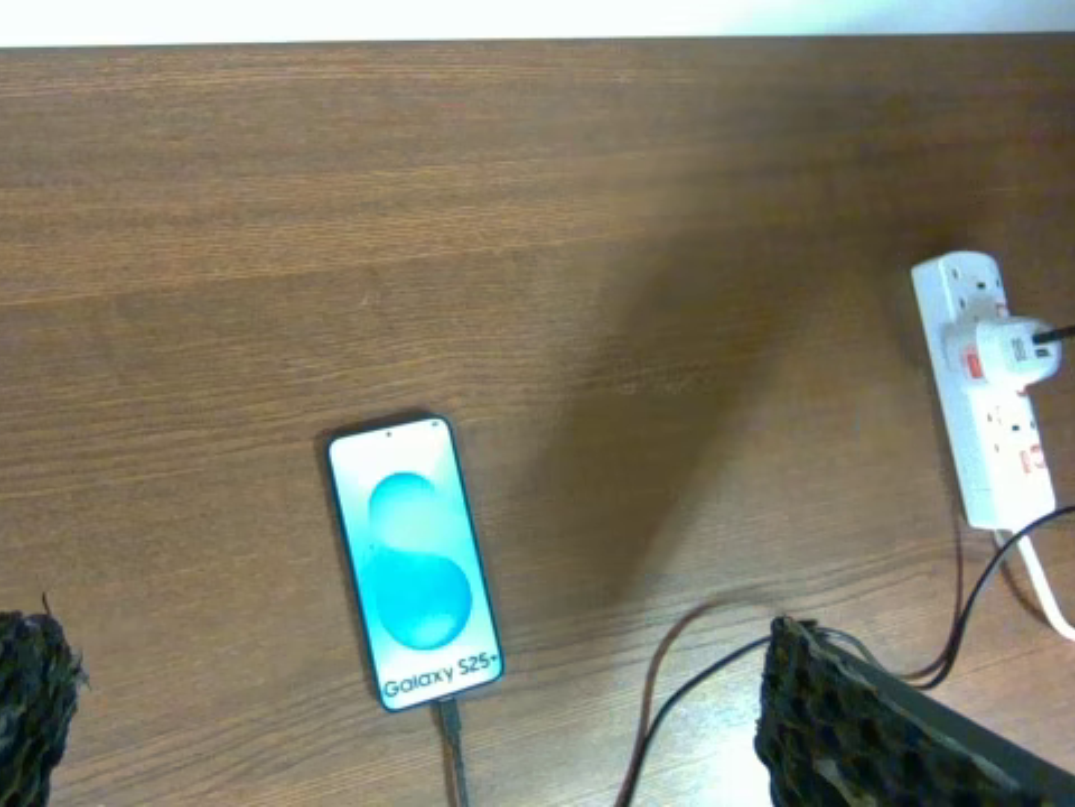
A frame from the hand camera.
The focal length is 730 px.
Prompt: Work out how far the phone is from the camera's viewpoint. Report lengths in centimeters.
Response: Approx. 41.7 centimetres.

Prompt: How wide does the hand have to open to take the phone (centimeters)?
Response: Approx. 7.3 centimetres.

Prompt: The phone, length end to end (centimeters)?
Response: Approx. 15.7 centimetres.

